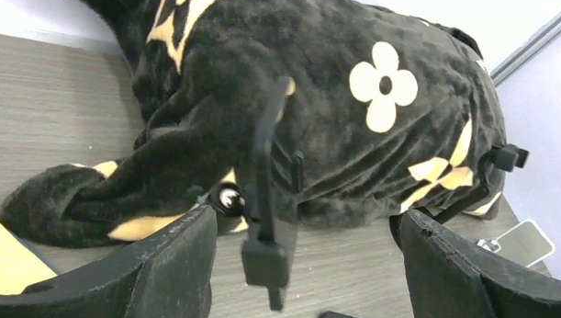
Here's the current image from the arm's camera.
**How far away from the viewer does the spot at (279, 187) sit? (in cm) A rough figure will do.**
About 22 cm.

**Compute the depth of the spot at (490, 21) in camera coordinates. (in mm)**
About 766 mm.

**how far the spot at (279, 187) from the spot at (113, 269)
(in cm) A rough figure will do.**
About 13 cm.

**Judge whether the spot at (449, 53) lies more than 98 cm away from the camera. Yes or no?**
No.

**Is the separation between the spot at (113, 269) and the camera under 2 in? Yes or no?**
No.

